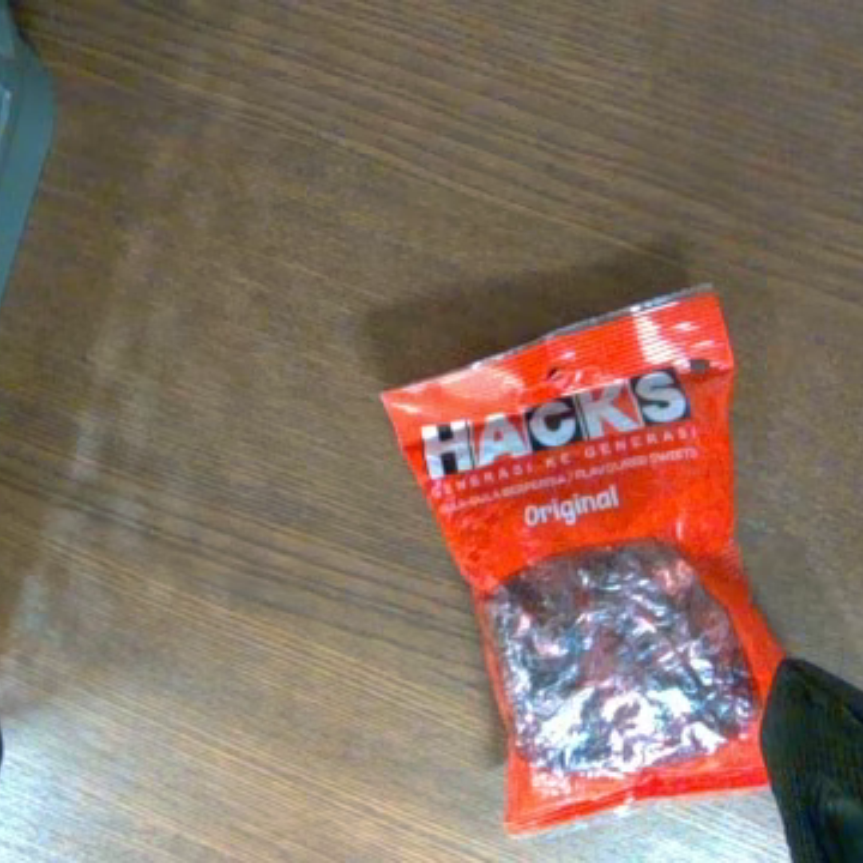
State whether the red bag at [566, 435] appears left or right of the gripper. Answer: right
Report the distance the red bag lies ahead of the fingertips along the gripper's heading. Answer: 16.1 centimeters
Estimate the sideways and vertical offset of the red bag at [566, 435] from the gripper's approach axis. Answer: 6.0 centimeters right and 4.2 centimeters down
